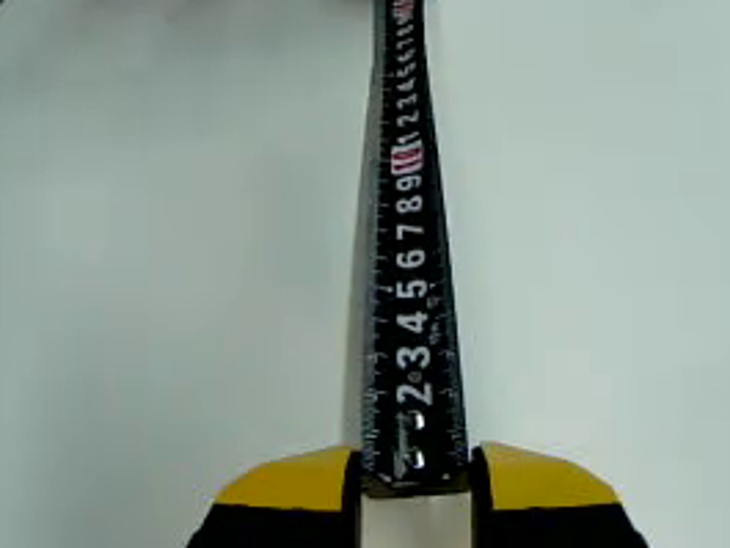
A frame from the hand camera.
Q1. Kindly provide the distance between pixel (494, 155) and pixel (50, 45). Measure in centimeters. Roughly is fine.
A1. approx. 24 cm

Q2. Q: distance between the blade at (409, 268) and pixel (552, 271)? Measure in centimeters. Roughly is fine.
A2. approx. 5 cm

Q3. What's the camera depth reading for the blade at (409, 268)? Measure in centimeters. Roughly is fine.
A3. approx. 16 cm

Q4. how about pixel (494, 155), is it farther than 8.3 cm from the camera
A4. yes

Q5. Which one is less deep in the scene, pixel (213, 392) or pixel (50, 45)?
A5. pixel (213, 392)

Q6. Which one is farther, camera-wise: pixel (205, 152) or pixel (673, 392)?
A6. pixel (205, 152)

